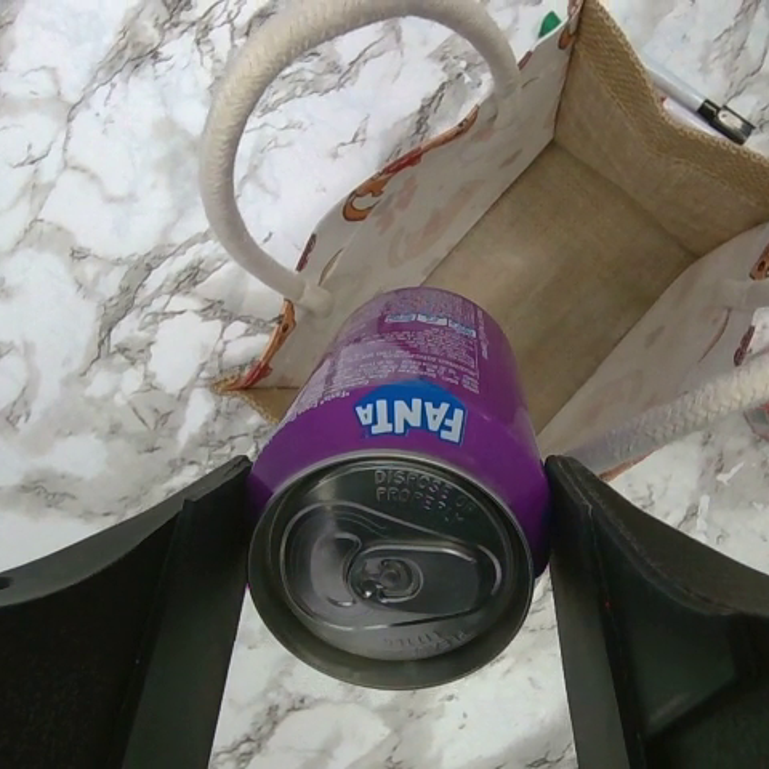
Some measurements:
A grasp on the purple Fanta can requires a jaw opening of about 5.8 centimetres.
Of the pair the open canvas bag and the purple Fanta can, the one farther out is the open canvas bag.
